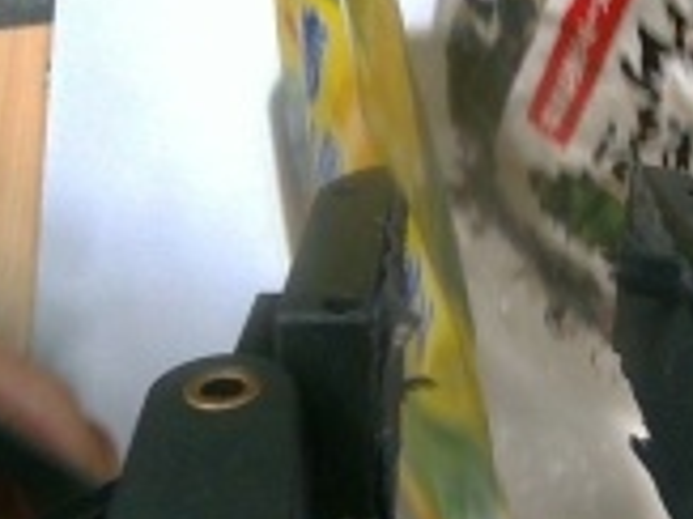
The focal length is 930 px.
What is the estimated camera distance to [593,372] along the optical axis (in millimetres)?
277

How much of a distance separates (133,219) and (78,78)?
0.08m

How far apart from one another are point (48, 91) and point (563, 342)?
0.24 meters

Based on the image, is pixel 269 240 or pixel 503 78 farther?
pixel 269 240

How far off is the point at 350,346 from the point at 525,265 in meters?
0.20

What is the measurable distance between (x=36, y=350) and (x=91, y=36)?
14.9 centimetres

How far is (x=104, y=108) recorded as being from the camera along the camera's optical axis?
0.38 metres

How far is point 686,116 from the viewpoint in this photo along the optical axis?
192mm

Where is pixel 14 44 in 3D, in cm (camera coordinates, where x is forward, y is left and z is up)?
(42.9, 15.0, 9.8)

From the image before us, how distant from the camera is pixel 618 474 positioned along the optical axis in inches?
10.93

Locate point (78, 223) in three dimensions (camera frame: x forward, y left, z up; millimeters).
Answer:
(348, 97, 14)

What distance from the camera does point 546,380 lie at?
290mm

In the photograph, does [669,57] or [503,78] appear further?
[503,78]

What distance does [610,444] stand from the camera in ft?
0.93

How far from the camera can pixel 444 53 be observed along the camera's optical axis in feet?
0.80

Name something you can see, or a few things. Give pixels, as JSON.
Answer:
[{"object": "yellow spouted pouch", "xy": [376, 121]}]

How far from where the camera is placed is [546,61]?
0.698 ft

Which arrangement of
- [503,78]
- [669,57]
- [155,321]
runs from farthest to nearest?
1. [155,321]
2. [503,78]
3. [669,57]
